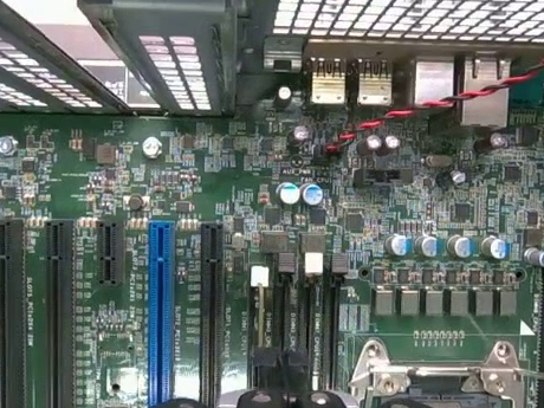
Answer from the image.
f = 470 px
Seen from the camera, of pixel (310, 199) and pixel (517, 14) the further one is pixel (310, 199).
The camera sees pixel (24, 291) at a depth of 183 mm.
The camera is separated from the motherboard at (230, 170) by 190 mm.
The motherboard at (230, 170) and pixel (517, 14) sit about 111 mm from each other.
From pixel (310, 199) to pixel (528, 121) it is 100 mm.
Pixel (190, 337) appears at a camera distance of 190 mm.
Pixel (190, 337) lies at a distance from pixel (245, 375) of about 28 mm.
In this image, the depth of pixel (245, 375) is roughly 191 mm.
